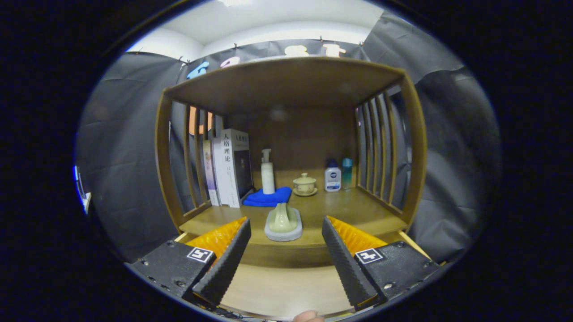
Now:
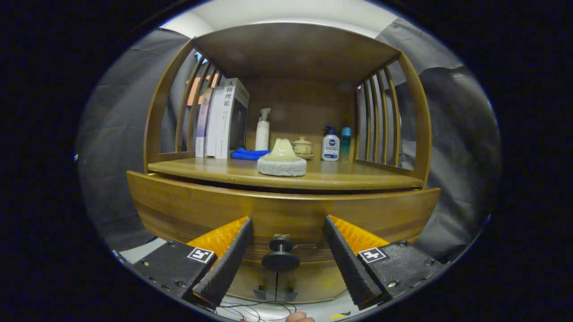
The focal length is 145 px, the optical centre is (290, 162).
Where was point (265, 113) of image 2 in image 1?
[266, 154]
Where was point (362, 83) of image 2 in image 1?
[361, 106]
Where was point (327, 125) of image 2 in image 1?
[328, 158]
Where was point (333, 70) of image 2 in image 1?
[326, 98]
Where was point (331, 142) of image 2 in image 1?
[332, 175]
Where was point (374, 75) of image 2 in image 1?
[372, 99]
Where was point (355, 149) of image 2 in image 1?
[356, 177]
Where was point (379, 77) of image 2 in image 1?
[378, 102]
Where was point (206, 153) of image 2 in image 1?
[220, 202]
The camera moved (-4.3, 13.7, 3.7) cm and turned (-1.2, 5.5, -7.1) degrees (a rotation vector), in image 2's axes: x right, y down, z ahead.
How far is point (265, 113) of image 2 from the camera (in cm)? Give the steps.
Same point in image 1: (266, 154)
Lens distortion: too large to triangulate
Depth by eye ≈ 48.6 cm
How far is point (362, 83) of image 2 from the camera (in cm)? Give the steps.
Same point in image 1: (361, 106)
Lens distortion: too large to triangulate
Depth by eye ≈ 42.3 cm
